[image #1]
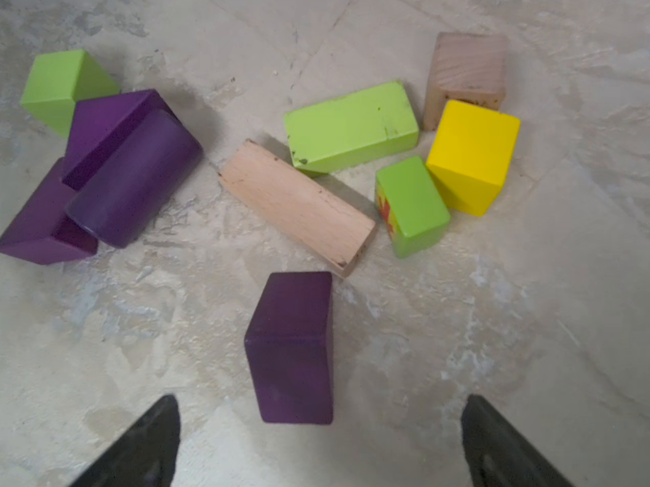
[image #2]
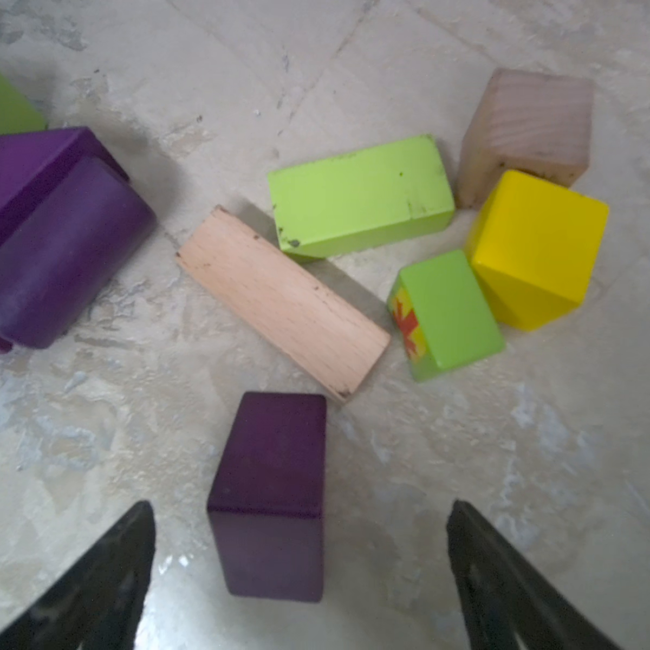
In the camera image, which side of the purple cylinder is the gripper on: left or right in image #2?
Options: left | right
right
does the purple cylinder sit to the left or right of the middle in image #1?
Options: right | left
left
